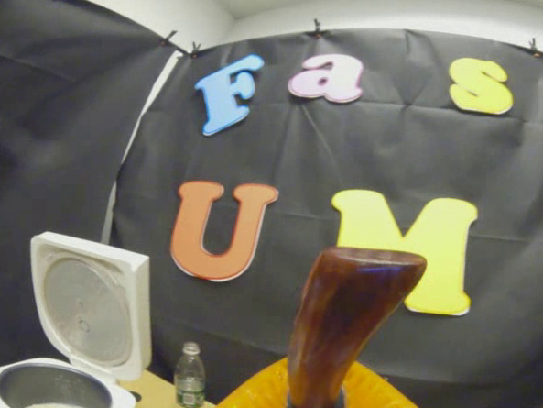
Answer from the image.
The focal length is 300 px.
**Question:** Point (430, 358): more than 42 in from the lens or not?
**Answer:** No.

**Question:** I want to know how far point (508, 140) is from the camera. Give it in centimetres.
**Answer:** Approximately 59.3 cm.

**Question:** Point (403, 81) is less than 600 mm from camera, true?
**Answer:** No.

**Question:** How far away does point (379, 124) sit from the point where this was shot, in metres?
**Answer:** Approximately 0.761 m.

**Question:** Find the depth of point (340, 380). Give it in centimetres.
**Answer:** Approximately 7.5 cm.

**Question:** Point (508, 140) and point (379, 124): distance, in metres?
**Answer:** Approximately 0.379 m.

